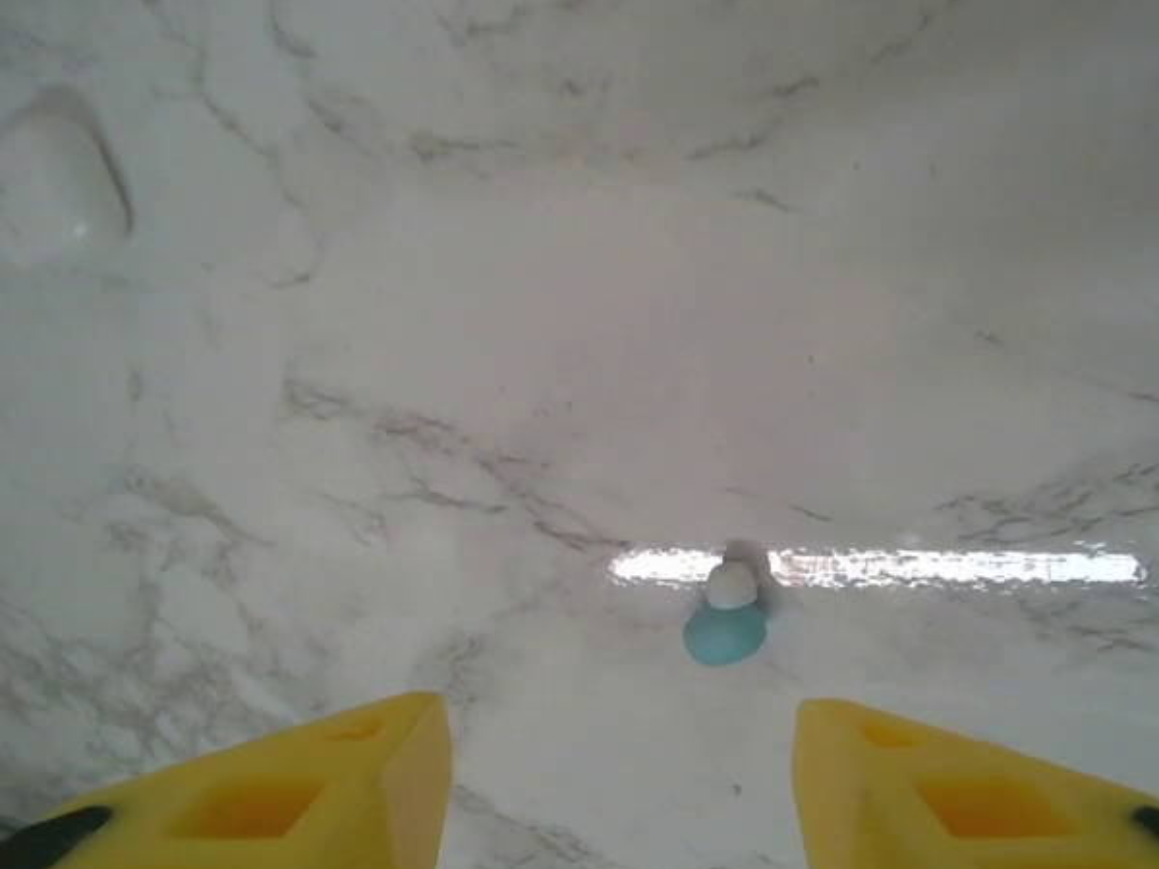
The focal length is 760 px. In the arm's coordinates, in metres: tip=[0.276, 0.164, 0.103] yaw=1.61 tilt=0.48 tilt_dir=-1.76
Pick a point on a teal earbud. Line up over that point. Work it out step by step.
Teal earbud: at (725, 632)
Where the gripper would land: (813, 470)
Offset right in the image ≈ -0.015 m
Offset up in the image ≈ -0.040 m
Image right, in the arm's axes = (cos(yaw), sin(yaw)) = (cos(1.61), sin(1.61)) = (-0.039, 0.999)
Image up, in the arm's axes = (-sin(yaw), cos(yaw)) = (-0.999, -0.039)
Move = offset right × image right + offset up × image up = -0.015 × (-0.039, 0.999) + (-0.040) × (-0.999, -0.039) = (0.041, -0.013) m
New position = tip + move = (0.276, 0.164) + (0.041, -0.013) = (0.317, 0.151) m
Distance to move = √(0.041² + (-0.013)²) = 0.043 m
Lined up to begin with (within 0.02 m)? 0.043 ≥ 0.02, so no
